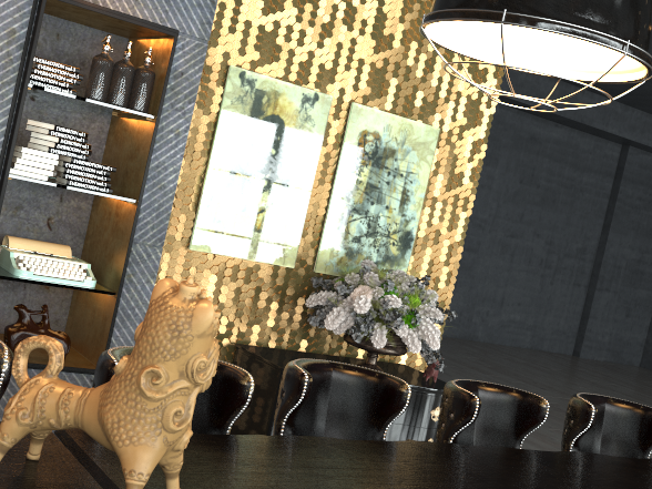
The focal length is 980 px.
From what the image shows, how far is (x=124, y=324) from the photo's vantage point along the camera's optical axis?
5.22 meters

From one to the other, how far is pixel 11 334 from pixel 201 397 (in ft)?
7.02

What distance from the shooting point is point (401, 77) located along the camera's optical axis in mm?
6236

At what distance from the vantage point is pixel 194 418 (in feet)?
10.2

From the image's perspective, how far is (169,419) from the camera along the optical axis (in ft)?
6.76

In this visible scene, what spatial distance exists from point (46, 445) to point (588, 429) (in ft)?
8.11

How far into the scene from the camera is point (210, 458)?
2.66m

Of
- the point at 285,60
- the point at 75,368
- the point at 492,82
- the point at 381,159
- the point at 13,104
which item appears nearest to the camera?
the point at 13,104

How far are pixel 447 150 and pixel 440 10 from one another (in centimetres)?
411

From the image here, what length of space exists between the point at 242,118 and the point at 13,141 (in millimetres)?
1403

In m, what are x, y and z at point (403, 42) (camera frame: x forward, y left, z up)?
(6.20, -0.49, 1.28)

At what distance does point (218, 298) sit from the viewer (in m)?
5.79

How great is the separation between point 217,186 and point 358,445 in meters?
2.74

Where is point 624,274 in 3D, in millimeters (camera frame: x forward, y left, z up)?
(17540, -5344, -535)

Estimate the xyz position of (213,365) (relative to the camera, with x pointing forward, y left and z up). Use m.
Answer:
(2.12, 0.24, -0.26)

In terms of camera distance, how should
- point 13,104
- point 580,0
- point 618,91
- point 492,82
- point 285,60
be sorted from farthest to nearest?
point 618,91 → point 492,82 → point 285,60 → point 13,104 → point 580,0

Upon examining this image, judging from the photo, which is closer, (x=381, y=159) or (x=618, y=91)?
(x=381, y=159)

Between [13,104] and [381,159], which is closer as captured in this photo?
[13,104]

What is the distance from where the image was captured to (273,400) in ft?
17.8

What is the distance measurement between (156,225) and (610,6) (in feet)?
10.9

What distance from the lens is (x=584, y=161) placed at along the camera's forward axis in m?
16.8

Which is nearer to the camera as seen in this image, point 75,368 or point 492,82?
point 75,368

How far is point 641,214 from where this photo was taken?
1753 centimetres
